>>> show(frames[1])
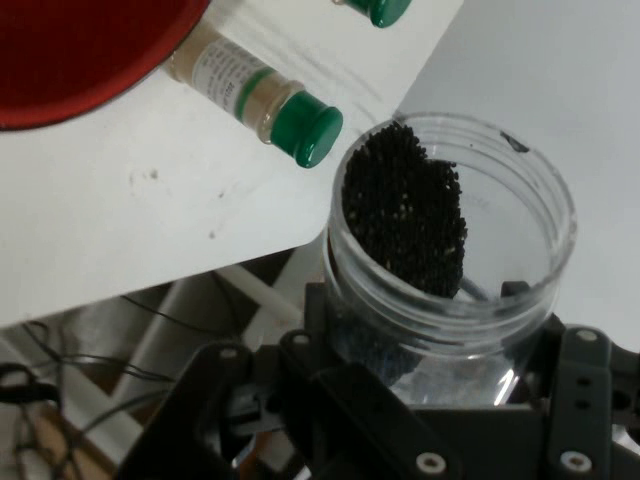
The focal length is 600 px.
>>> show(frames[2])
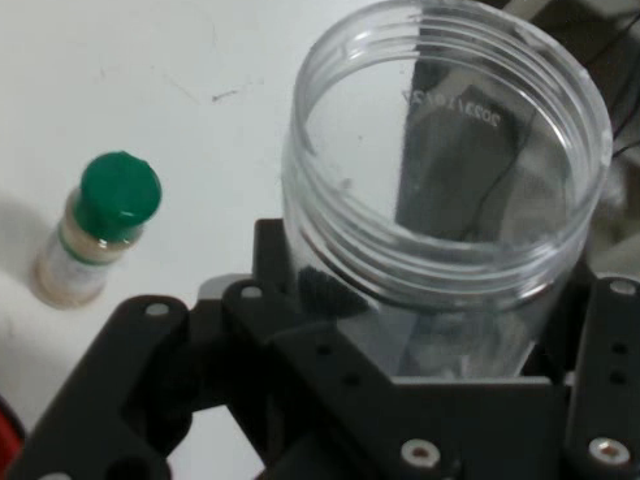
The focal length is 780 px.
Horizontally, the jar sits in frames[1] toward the right.
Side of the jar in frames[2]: left.
